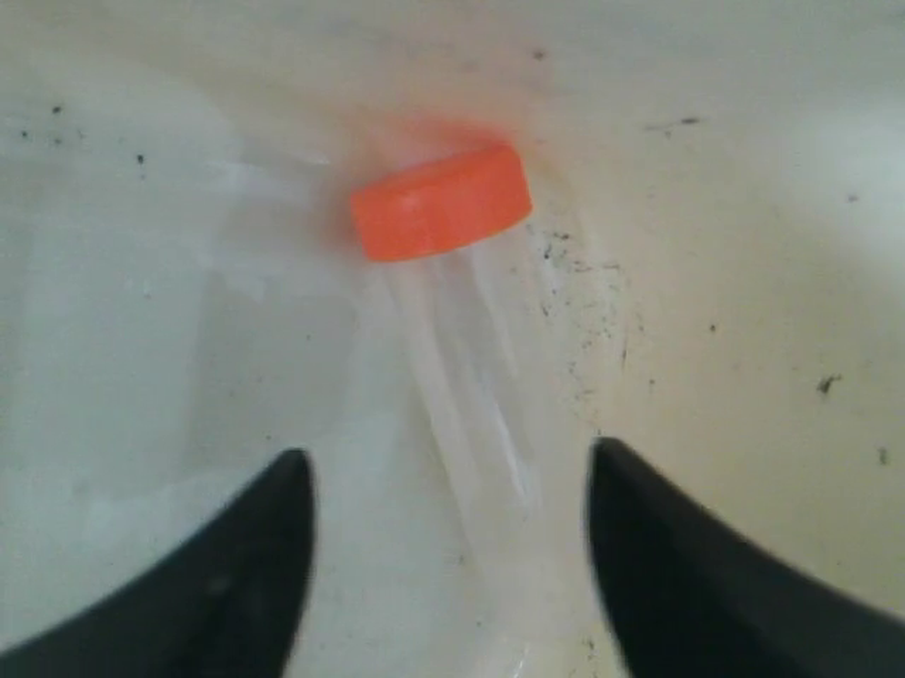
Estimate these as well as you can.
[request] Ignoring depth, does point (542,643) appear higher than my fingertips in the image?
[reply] no
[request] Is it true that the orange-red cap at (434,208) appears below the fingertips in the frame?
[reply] no
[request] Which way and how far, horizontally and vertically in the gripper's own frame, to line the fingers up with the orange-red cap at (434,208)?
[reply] left by 2 millimeters, up by 45 millimeters
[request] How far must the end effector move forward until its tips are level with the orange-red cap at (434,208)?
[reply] about 22 millimeters
